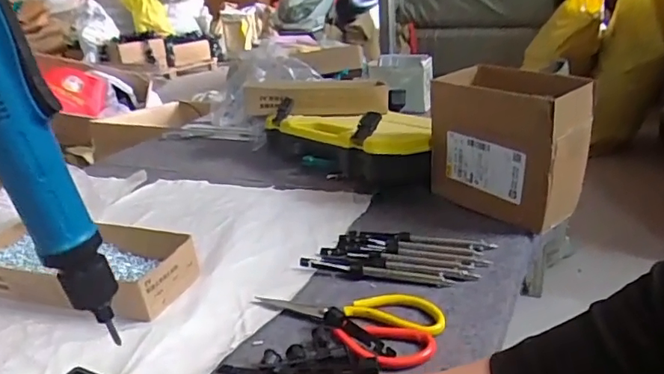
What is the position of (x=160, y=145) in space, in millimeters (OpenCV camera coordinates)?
(-412, -100, 1234)

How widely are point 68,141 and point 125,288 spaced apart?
178.1cm

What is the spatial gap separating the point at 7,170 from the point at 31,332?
0.420 meters

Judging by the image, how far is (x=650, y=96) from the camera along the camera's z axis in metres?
2.431

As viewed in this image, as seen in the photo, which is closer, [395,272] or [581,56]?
[395,272]

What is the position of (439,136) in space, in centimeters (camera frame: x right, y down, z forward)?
(16.5, -7.7, 78.9)

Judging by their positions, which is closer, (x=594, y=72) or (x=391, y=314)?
(x=391, y=314)

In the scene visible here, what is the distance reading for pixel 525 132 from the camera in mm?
660

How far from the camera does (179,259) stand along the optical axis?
62.6cm

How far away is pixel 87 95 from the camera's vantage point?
7.391 ft

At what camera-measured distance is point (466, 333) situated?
0.527 m

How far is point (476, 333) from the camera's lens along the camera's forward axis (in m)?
0.528

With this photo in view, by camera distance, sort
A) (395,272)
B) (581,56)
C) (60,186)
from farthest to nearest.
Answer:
(581,56), (395,272), (60,186)

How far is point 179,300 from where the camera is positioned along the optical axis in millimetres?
609

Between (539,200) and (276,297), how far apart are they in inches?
14.47

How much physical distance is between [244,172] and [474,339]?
0.625 metres

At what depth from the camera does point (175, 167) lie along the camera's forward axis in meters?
1.089

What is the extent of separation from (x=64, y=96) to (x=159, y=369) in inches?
80.26

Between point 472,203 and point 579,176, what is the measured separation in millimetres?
148

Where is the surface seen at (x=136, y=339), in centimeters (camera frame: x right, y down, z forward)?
(-21.1, 16.5, 55.4)

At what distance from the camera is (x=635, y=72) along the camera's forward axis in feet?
7.663

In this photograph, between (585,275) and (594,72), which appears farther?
(594,72)

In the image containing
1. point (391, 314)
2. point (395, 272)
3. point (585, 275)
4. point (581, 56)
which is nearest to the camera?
point (391, 314)
